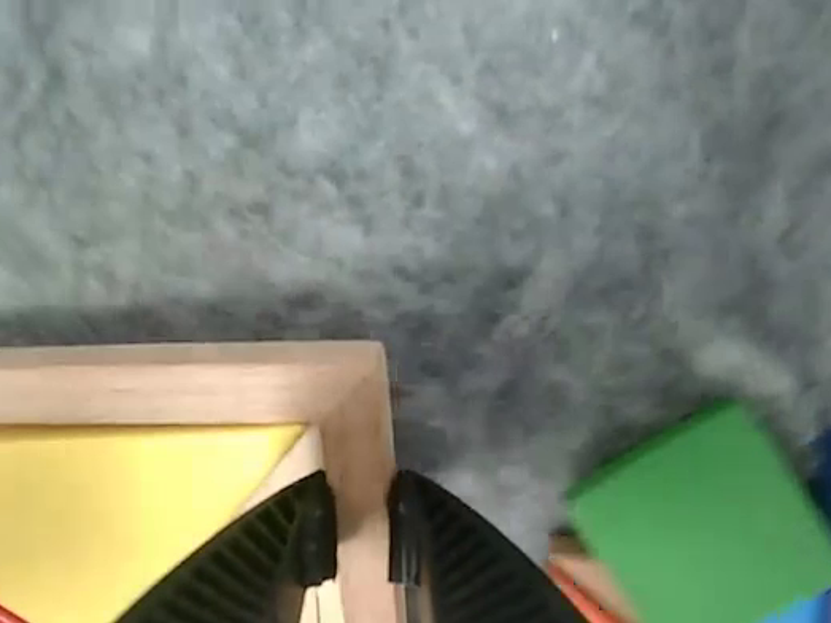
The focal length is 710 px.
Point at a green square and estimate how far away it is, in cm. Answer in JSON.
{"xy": [704, 525], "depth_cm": 12.2}
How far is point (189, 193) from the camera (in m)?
0.117
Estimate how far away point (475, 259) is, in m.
0.119
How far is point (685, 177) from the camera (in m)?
0.113
